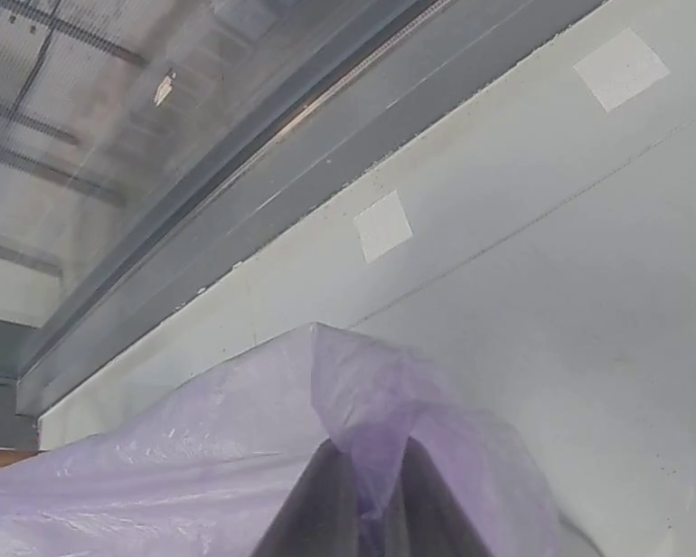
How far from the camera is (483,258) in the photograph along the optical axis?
0.357 metres

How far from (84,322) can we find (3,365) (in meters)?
0.397

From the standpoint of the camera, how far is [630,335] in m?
0.288

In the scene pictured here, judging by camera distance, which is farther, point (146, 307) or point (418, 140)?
point (146, 307)

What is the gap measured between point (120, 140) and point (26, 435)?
2.628 feet

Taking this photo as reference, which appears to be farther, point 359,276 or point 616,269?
point 359,276

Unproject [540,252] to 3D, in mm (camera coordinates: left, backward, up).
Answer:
(-142, -329, 16)

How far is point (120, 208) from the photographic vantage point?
0.616m

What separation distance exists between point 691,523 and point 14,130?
0.692m

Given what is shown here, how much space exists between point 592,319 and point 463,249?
115 millimetres

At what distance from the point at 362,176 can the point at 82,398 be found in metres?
0.686

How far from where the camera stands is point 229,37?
0.418m

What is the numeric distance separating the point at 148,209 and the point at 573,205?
0.540m

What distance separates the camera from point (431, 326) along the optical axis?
37.7cm

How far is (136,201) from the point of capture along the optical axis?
610 millimetres

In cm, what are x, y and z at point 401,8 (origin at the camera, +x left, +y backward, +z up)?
(-4.8, -38.3, 24.7)

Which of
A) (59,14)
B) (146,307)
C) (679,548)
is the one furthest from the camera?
(146,307)

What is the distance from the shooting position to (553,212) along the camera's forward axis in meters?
0.327

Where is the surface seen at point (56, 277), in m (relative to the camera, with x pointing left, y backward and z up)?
(0.490, -0.722, -0.011)

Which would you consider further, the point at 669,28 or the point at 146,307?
the point at 146,307

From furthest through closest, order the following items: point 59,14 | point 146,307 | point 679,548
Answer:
point 146,307 > point 59,14 > point 679,548

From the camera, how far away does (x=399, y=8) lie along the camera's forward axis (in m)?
0.384

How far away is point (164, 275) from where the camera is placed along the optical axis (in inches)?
23.77
